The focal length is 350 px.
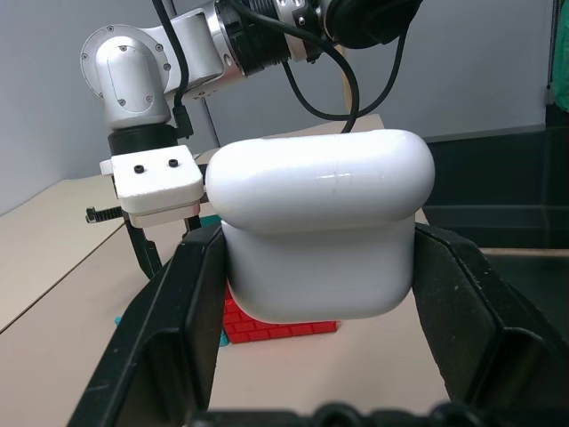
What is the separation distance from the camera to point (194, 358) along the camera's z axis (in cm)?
6.4

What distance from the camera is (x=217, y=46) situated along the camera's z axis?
0.280 m

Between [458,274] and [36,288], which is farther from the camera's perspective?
[36,288]

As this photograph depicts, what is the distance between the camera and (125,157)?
0.705 ft

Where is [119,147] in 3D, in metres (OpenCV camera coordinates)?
(-0.120, -0.049, 0.254)

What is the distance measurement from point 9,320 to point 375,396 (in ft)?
1.110

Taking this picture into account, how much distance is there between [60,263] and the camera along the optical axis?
411 mm

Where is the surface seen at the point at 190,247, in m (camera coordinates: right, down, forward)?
(-0.021, 0.008, 0.080)

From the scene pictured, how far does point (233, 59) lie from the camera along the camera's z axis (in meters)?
0.286

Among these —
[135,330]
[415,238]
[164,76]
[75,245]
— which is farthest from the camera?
[75,245]

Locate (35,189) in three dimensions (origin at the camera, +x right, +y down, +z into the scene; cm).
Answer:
(-54.8, -5.5, 76.0)

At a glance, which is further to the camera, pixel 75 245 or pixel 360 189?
pixel 75 245

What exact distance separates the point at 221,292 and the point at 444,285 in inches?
2.07

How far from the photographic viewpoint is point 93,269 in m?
0.376

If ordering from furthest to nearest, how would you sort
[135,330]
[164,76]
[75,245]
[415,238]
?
1. [75,245]
2. [164,76]
3. [415,238]
4. [135,330]

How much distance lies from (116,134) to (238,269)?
8.27 inches

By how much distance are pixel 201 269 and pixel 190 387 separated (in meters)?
0.023

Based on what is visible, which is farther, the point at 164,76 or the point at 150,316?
the point at 164,76

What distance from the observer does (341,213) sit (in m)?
0.077

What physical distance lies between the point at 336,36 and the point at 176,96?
135 mm

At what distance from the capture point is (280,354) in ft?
0.679

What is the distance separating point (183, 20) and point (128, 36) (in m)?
0.045

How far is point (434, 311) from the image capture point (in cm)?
8.1
